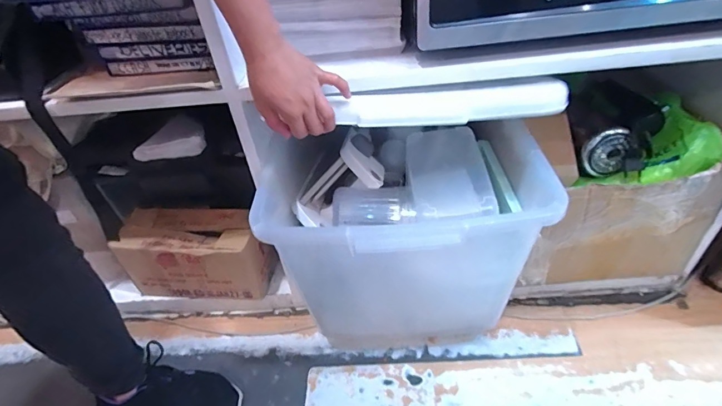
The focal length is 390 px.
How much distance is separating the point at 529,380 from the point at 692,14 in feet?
1.82

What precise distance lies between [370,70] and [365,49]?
3.1 cm

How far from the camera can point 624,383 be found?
0.62m

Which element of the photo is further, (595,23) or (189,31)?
(189,31)

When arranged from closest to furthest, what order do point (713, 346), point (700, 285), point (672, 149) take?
1. point (672, 149)
2. point (713, 346)
3. point (700, 285)

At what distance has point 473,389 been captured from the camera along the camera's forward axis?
2.108 ft

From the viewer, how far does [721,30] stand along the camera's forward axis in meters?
0.46

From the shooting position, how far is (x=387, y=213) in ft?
1.65

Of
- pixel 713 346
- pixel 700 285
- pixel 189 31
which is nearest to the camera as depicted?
pixel 189 31

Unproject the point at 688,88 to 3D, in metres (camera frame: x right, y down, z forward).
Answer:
(0.524, -0.184, 0.622)

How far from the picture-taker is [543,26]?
451mm

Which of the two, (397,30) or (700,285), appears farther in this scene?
(700,285)

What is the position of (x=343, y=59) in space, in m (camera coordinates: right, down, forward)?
(-0.023, -0.192, 0.520)

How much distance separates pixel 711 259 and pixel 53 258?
103.2cm

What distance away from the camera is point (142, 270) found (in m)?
0.74

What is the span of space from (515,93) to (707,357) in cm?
56.2

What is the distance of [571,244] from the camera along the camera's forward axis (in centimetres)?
58.1

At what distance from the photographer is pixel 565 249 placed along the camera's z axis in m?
0.59

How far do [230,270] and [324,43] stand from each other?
433 mm

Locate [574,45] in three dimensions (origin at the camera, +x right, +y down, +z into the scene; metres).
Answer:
(0.255, -0.189, 0.465)

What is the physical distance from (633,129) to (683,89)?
0.13 metres

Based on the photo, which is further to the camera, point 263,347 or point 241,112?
point 263,347

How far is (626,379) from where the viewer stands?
63.0 cm
